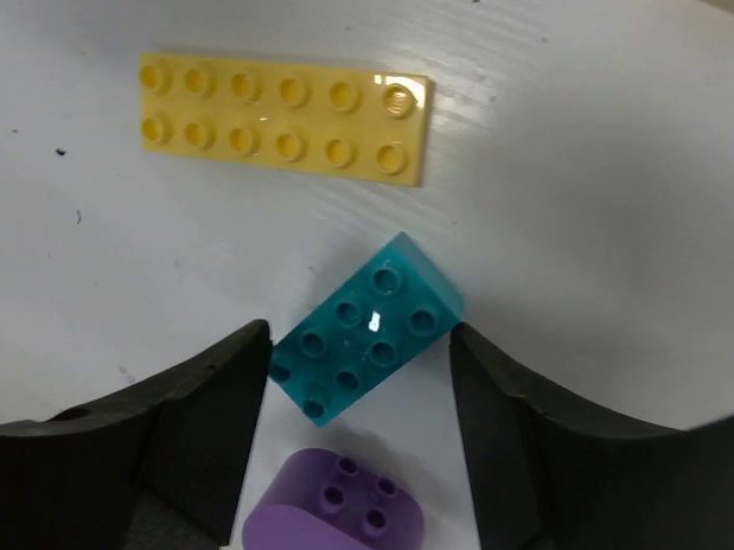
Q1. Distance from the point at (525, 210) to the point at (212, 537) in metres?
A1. 0.119 m.

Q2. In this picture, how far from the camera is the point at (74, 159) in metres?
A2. 0.178 m.

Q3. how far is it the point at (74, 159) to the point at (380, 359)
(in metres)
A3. 0.140 m.

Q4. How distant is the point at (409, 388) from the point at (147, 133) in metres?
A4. 0.124 m.

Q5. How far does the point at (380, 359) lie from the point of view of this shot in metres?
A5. 0.141 m.

